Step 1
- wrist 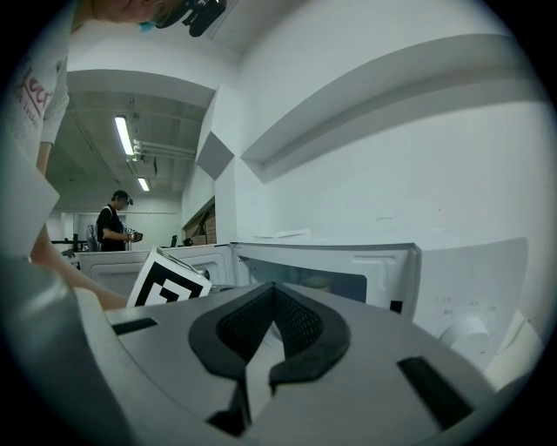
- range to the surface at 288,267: 46.5 cm
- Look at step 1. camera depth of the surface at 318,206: 52.9 cm
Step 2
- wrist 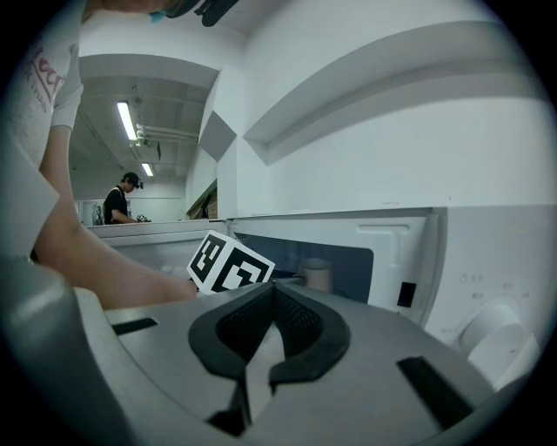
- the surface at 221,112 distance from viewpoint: 56.8 cm
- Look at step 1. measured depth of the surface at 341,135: 43.2 cm
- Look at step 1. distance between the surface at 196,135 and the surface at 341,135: 297.3 cm
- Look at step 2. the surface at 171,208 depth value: 426.0 cm
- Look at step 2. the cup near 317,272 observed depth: 24.8 cm
